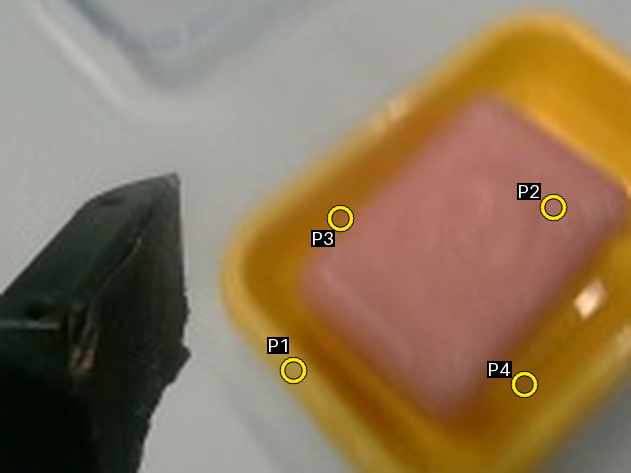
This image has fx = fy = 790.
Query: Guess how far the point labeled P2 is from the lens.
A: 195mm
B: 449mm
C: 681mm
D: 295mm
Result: A
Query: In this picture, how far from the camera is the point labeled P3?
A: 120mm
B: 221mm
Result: B
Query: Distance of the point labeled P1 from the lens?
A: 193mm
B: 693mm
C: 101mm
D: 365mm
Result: A
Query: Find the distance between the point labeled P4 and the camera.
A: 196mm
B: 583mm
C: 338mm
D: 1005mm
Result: A
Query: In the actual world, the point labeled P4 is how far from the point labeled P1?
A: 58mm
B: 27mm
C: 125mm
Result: A
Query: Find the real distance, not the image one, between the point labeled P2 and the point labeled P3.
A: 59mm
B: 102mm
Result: A
